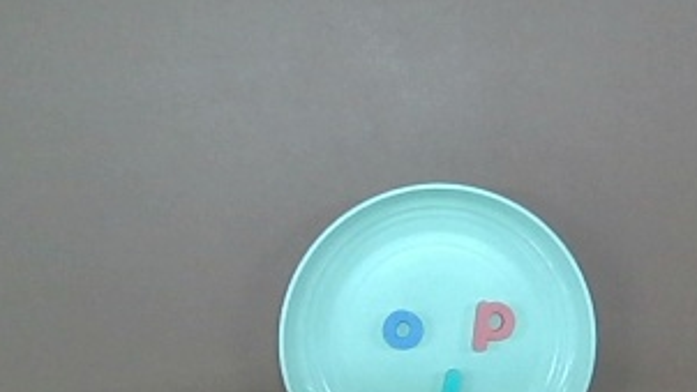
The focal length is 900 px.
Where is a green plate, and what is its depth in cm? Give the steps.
Pixel: (439, 314)
Opposite edges: (280, 340), (594, 340)
Apparent size = 594 - 280 = 314 px
True size: about 19.6 cm
Distance = focal length * true size / apparent size = 900 * 19.6 / 314 = 56.2 cm
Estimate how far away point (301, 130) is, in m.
0.562
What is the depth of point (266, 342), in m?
0.575
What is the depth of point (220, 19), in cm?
55.0
